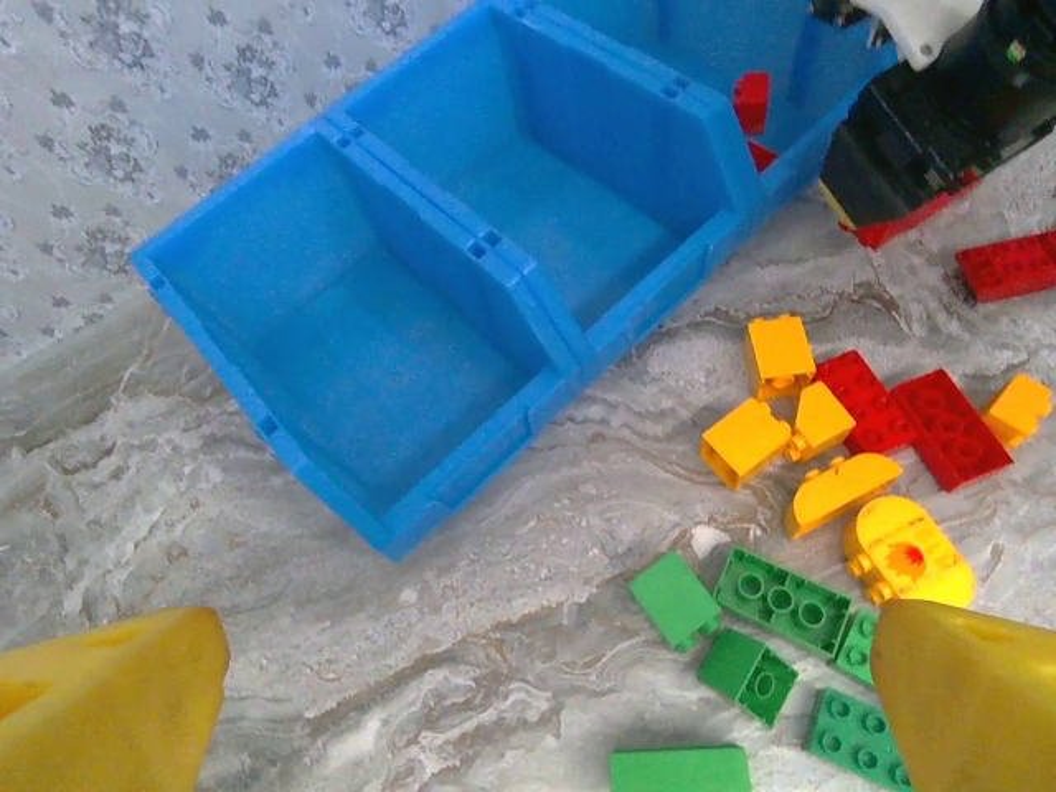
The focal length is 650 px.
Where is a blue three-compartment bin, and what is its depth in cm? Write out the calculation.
Position in the image: (413, 281)
Opposite edges: (413, 50), (651, 331)
Apparent size = √((651 - 413)² + (331 - 50)²) = 368 px
Physical size ≈ 24.9 cm
Distance = focal length × physical size / apparent size = 650 × 24.9 / 368 = 44.0 cm
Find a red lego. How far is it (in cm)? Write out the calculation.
Position in the image: (954, 444)
Opposite edges: (910, 380), (979, 476)
Apparent size = √((979 - 910)² + (476 - 380)²) = 118 px
Physical size ≈ 6.3 cm
Distance = focal length × physical size / apparent size = 650 × 6.3 / 118 = 34.7 cm
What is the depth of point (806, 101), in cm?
49.2
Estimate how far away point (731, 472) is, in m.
0.376
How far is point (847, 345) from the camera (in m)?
0.411
